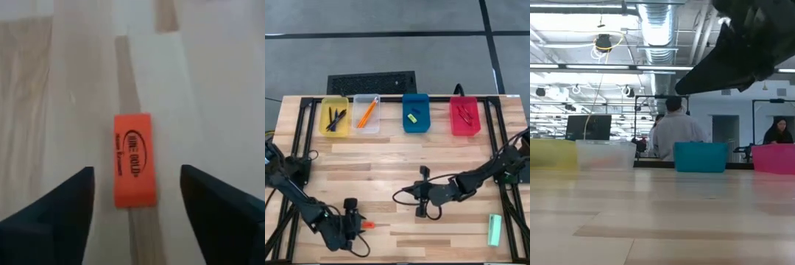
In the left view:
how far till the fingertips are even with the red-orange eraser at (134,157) 14 mm
